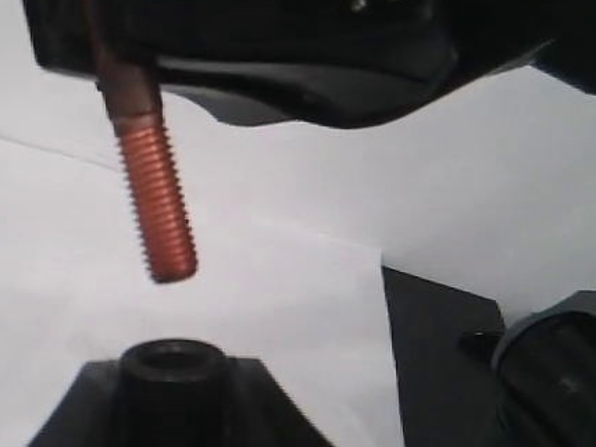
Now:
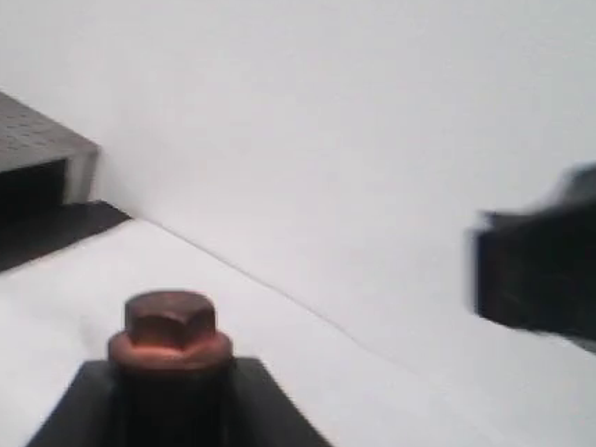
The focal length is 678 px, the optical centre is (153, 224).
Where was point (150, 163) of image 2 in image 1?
out of view
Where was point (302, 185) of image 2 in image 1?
hidden
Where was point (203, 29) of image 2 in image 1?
out of view
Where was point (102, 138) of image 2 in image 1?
out of view
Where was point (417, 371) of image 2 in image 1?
[203, 197]
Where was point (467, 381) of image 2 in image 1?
[245, 194]
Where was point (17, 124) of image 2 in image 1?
out of view
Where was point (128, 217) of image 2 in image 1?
out of view
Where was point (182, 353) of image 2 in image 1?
moved
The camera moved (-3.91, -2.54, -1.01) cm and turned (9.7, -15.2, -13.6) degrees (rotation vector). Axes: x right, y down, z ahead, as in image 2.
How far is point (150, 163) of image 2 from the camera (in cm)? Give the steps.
Same point in image 1: out of view, so can't triangulate
Depth by eye: about 91.0 cm
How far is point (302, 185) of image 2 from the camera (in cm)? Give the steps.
Same point in image 1: hidden, so can't triangulate
Depth by eye: about 78.8 cm
